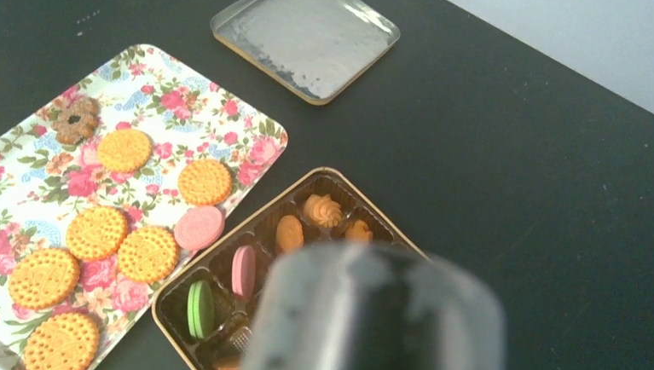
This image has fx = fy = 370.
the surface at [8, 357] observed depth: 25.4 cm.
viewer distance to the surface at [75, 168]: 33.3 cm.
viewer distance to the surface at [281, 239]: 30.1 cm.
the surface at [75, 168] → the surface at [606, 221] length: 55.2 cm.
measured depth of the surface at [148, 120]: 37.2 cm.
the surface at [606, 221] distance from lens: 41.4 cm.
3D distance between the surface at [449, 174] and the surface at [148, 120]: 32.4 cm.
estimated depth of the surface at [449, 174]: 40.8 cm.
